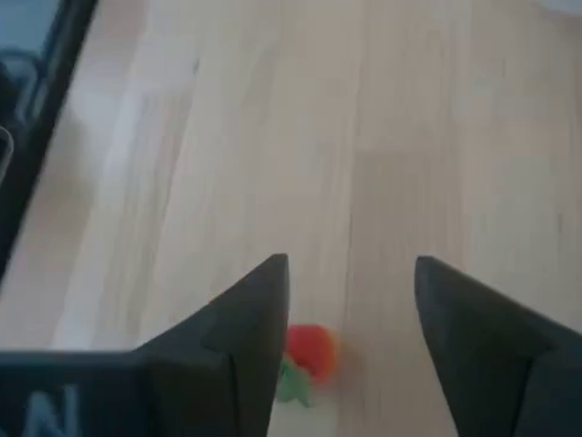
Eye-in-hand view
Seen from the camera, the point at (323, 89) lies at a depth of 20.5 cm.
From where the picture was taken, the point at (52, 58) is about 27.0 cm away.
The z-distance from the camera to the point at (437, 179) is 17.1 cm.
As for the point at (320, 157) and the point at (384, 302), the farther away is the point at (320, 157).
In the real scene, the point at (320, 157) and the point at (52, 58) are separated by 20.4 cm, point to point.
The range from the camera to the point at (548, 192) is 15.5 cm.
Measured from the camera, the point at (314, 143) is 19.5 cm away.
